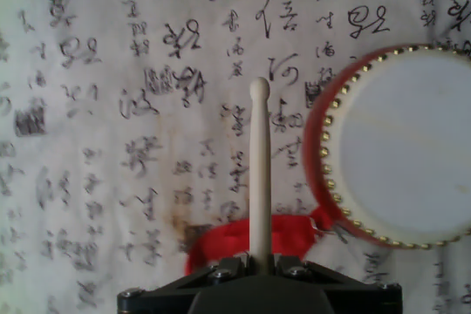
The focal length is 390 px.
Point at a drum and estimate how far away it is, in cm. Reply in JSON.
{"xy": [410, 139], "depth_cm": 30.9}
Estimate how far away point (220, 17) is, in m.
0.417
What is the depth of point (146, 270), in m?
0.421
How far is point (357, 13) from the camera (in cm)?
41.7
